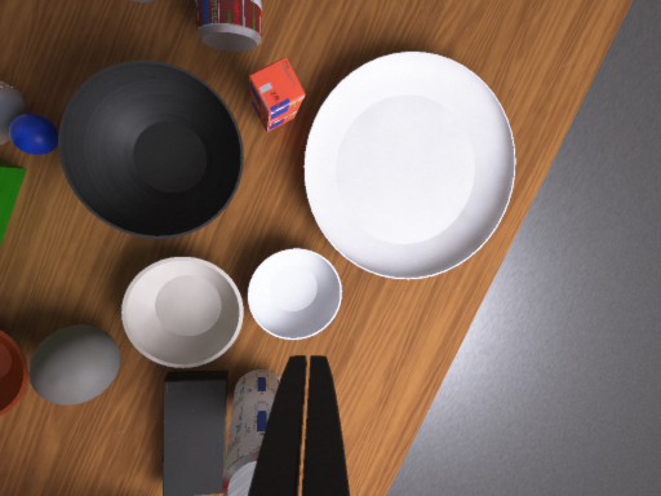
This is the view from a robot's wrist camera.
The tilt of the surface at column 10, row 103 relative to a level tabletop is 90°.
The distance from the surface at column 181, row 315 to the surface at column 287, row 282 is 107 mm.
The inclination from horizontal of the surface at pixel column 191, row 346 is 43°.
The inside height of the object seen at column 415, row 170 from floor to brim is 20 mm.
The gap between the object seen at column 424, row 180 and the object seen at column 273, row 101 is 18 mm.
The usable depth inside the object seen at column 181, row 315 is 23 mm.
